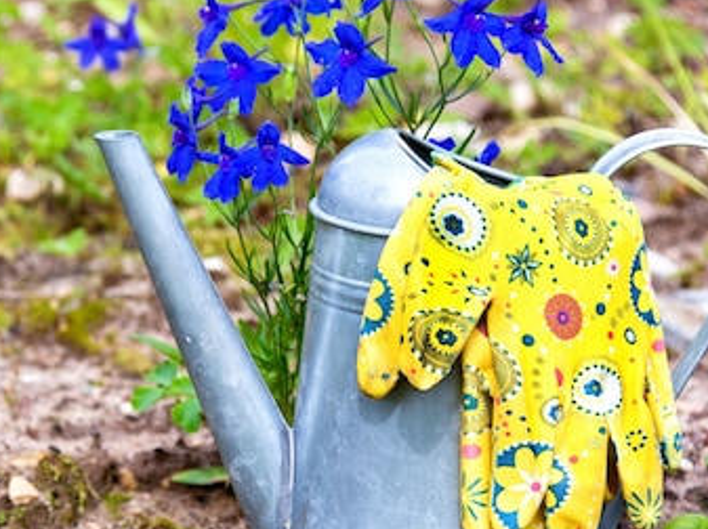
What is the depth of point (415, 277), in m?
1.55
